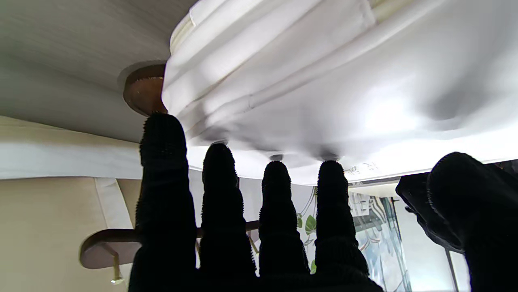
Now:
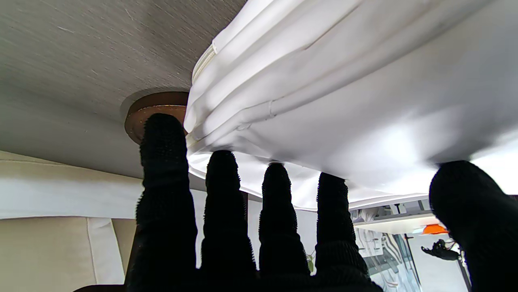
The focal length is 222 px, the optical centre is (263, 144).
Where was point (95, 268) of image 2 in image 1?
[106, 220]
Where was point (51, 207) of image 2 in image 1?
[61, 168]
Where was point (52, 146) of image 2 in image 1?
[57, 113]
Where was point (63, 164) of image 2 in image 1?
[68, 130]
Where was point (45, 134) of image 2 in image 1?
[50, 103]
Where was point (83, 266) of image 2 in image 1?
[95, 218]
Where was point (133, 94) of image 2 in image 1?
[129, 67]
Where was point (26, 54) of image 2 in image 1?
[30, 31]
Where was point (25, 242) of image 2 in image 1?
[42, 198]
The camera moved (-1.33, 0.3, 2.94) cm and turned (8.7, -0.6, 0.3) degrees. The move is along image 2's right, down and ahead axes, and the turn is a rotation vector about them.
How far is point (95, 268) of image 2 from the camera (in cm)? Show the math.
In image 1: (106, 220)
Lens distortion: small
With the camera's turn undone = (106, 220) rotated by (-8.7, 0.6, -0.3) degrees = (100, 260)
Disparity in y = 260 - 268 = -8 px, too small to triangulate
Depth by eye ≈ 32.8 cm
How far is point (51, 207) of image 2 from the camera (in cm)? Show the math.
In image 1: (61, 168)
Lens distortion: small
With the camera's turn undone = (61, 168) rotated by (-8.7, 0.6, -0.3) degrees = (60, 204)
Disparity in x = 60 - 51 = 9 px, too small to triangulate
Depth by eye ≈ 32.4 cm
